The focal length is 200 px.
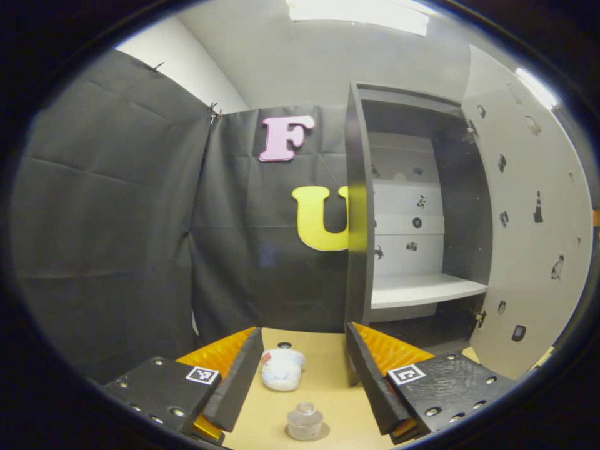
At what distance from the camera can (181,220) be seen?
0.970 m

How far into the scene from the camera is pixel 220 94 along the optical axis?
1968 mm

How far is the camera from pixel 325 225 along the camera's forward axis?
3.170 ft

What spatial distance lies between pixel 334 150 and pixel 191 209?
36.31 inches

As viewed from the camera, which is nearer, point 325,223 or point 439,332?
point 439,332

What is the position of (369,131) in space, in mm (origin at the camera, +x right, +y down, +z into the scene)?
(311, -479, 771)

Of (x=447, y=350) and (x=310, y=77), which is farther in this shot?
(x=310, y=77)

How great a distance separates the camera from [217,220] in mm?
1022

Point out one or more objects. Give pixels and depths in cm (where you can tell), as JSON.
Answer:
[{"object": "bottle", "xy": [305, 421]}, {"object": "cabinet", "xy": [405, 249], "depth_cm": 70.7}]

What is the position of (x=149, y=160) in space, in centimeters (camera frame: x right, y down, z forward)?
(-76.0, -36.9, 74.2)

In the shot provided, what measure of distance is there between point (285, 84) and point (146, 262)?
3065 mm

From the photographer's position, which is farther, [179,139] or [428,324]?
[179,139]

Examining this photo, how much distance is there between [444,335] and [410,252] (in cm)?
40.8

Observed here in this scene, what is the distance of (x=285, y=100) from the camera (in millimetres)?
2676

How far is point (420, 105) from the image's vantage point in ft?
1.504

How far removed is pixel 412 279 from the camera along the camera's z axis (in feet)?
2.028

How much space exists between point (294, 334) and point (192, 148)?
1374mm

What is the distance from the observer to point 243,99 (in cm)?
268.8
